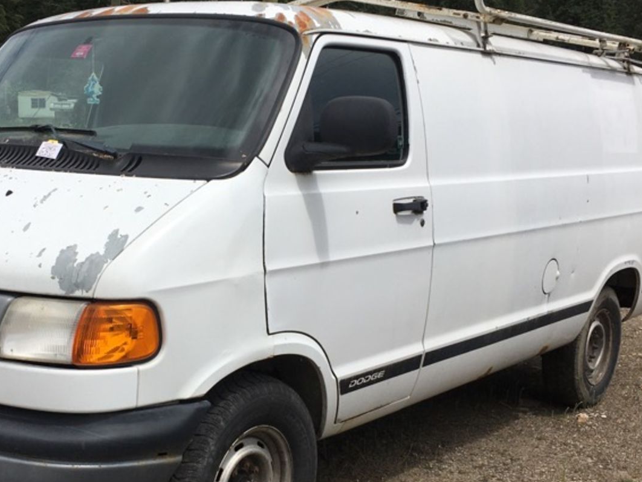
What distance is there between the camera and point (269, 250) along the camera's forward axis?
367 cm

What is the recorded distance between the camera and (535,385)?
6746 millimetres

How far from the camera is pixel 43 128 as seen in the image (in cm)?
402

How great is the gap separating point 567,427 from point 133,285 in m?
3.95

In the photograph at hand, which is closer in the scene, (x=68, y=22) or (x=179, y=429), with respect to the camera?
(x=179, y=429)

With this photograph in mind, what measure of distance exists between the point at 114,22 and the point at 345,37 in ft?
3.40

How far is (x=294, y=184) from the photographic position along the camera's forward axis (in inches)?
150

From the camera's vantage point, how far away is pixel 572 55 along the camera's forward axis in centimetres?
629

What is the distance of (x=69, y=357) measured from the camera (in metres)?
3.07

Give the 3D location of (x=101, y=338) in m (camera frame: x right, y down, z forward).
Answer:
(-0.69, 0.31, 3.09)

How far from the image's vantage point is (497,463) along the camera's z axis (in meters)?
5.54

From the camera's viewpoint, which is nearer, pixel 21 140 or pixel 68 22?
pixel 21 140

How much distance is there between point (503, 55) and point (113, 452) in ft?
10.8

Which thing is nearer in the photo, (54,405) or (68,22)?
(54,405)

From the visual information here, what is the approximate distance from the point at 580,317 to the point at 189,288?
138 inches

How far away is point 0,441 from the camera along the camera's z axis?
9.95 ft

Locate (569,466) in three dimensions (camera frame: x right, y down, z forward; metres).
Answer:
(1.34, 1.23, 5.57)

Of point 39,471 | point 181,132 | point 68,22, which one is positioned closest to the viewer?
point 39,471

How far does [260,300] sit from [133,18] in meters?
1.56

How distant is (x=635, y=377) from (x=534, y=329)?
2327 mm

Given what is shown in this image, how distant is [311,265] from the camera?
153 inches

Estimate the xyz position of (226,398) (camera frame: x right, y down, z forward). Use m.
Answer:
(-0.33, 0.55, 3.49)

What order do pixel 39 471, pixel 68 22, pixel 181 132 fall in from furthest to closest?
pixel 68 22 > pixel 181 132 > pixel 39 471
